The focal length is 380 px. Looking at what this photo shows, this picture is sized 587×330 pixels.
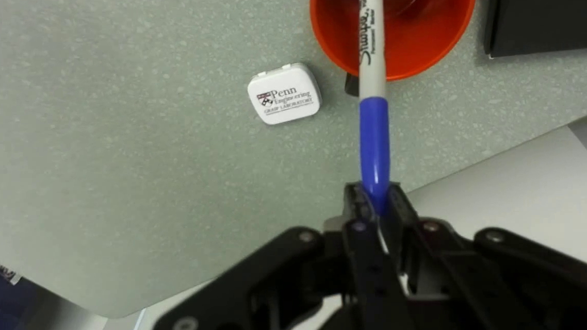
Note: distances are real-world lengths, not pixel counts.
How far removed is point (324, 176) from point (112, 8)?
0.252 metres

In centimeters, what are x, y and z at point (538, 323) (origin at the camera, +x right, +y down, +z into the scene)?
(4.9, 3.2, 7.6)

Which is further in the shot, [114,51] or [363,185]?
[114,51]

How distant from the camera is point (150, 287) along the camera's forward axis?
60.9 cm

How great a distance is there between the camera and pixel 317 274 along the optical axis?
120 mm

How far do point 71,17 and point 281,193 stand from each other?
0.859 ft

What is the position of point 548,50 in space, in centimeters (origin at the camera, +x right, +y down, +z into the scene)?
(18.9, -8.5, 27.7)

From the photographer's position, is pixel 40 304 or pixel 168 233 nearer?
pixel 168 233

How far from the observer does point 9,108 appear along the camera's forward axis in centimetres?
40.2

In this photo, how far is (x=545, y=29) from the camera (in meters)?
0.262

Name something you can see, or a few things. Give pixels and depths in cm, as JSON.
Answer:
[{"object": "mug", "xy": [424, 53], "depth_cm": 22.6}]

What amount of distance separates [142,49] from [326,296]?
29.7 cm

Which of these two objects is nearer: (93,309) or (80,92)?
(80,92)

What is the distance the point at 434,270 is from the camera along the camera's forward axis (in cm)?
10.6

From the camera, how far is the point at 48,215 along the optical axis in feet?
1.685

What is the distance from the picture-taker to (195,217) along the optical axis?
0.485 m

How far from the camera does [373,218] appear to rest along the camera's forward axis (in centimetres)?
13.7

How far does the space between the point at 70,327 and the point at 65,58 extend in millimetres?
1216
